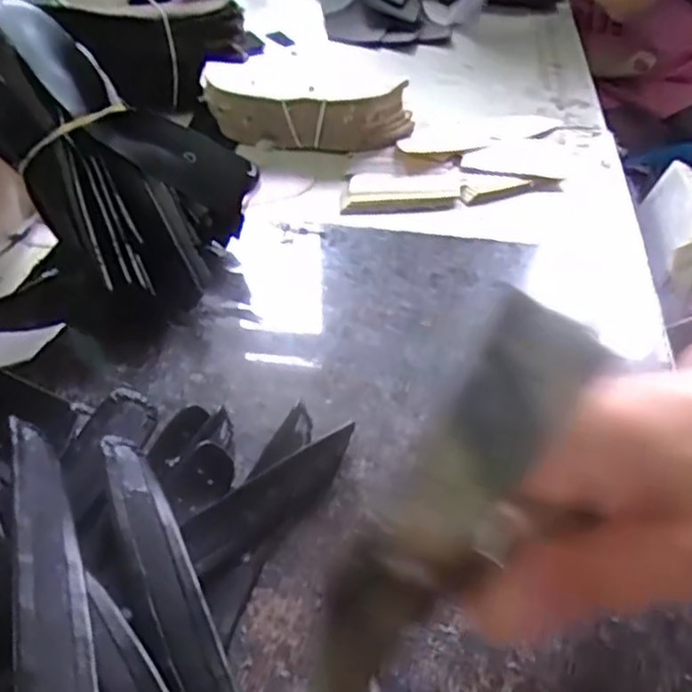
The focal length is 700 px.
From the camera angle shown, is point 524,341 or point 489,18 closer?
point 524,341

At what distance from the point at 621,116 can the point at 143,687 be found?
91.5cm

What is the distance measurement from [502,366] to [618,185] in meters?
0.44

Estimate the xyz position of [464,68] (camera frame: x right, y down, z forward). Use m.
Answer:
(0.123, -0.288, 0.722)

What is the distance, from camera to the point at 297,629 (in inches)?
9.90

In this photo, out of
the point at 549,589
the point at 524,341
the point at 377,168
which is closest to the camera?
the point at 524,341

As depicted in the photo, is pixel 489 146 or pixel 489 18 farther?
pixel 489 18

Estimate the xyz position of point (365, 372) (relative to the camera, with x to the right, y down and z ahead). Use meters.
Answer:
(0.010, 0.013, 0.349)

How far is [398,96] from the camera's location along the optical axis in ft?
1.81

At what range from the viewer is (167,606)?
0.773 ft

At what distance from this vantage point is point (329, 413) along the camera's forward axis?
33.2cm

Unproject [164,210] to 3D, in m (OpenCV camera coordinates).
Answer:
(-0.099, -0.074, 0.383)

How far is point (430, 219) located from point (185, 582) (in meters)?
0.33

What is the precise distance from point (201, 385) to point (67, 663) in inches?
5.93

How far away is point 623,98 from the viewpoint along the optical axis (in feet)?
2.94

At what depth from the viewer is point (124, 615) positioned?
0.23m

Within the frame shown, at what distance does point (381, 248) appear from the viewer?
42.6cm

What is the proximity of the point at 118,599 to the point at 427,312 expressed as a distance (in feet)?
0.71

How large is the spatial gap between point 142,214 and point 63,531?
0.622 feet

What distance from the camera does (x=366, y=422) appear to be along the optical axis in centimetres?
32.4

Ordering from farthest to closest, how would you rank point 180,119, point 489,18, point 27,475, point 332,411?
point 489,18 → point 180,119 → point 332,411 → point 27,475

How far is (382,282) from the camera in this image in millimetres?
403

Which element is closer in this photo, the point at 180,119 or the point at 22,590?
the point at 22,590
